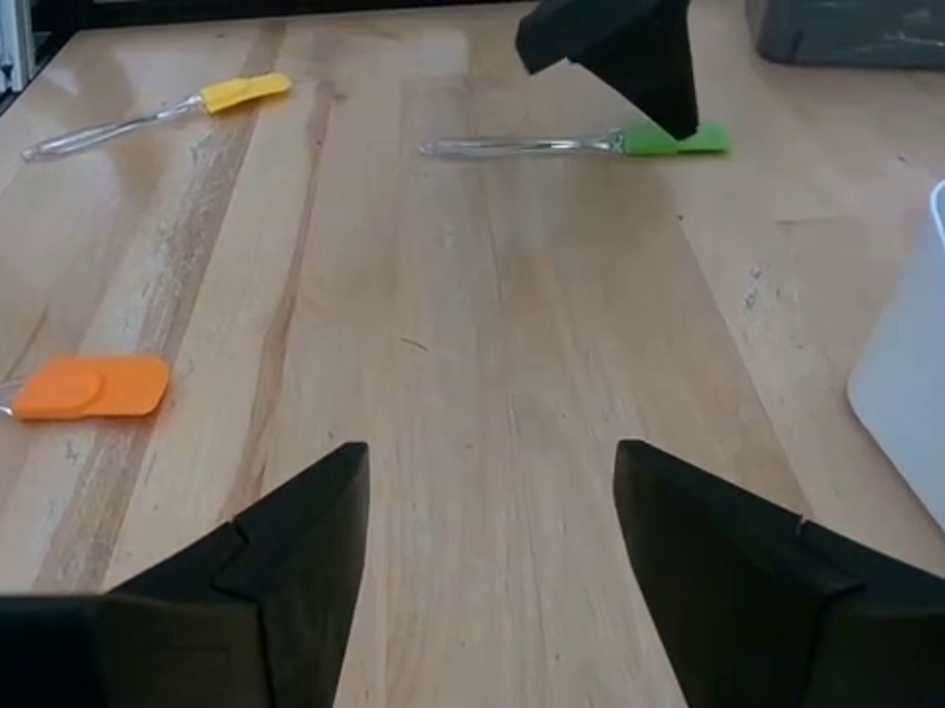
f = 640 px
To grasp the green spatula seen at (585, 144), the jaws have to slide right.
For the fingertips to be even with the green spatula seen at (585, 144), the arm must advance 11.6 in.
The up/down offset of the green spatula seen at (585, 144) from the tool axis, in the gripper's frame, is 1.7 in up.
